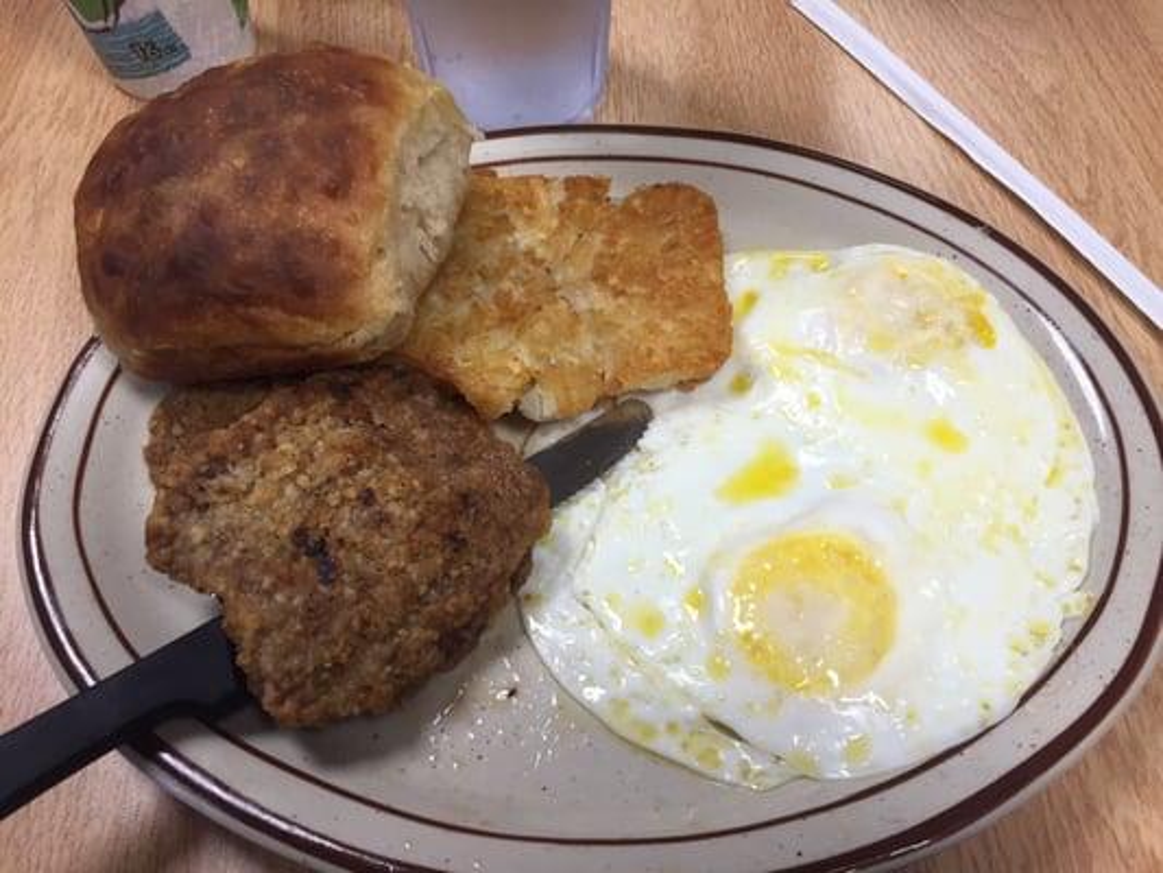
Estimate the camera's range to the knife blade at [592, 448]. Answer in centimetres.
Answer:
approximately 40 centimetres
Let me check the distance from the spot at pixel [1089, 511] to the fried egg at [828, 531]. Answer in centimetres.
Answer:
approximately 6 centimetres
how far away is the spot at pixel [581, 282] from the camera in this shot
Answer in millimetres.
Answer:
approximately 422 millimetres
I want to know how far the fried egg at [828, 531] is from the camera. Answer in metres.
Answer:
approximately 0.38 metres
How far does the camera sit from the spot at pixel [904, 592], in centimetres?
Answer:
approximately 37 centimetres
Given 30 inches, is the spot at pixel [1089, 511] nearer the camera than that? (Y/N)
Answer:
Y
